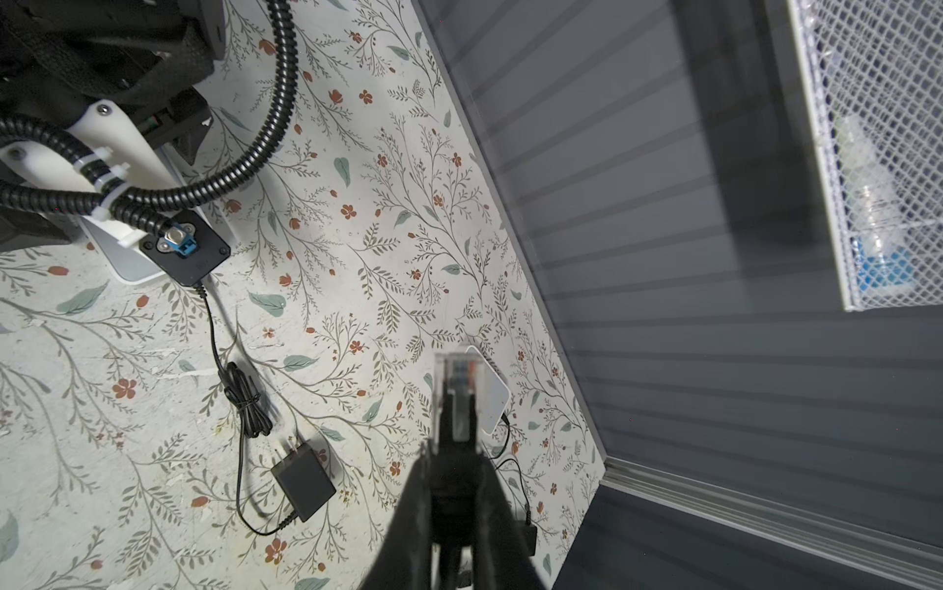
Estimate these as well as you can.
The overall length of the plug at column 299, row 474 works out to 54 millimetres.
